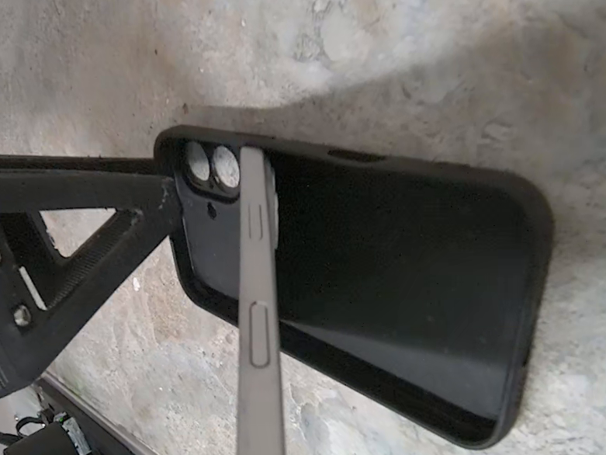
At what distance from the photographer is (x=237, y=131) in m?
0.189

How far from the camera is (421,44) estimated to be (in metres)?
0.138

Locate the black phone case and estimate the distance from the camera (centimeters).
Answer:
[401, 286], 15.3 centimeters

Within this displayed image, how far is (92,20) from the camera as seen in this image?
0.241 meters

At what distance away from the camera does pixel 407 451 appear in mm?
178

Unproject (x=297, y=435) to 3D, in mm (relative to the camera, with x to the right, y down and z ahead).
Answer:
(-4, 87, 222)

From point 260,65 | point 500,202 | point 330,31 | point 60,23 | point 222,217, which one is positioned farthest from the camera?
point 60,23

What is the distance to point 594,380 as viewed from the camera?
0.129 m

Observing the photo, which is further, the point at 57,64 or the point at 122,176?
the point at 57,64

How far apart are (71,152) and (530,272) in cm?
25.6

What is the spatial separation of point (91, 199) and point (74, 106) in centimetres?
13.2

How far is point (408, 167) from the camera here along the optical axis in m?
0.143

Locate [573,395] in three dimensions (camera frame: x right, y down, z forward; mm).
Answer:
(67, 40, 134)

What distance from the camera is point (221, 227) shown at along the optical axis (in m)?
0.211

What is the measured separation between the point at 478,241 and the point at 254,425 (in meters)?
0.077

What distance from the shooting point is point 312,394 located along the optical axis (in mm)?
206

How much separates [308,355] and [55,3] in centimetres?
20.5

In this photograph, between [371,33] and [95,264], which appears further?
[95,264]
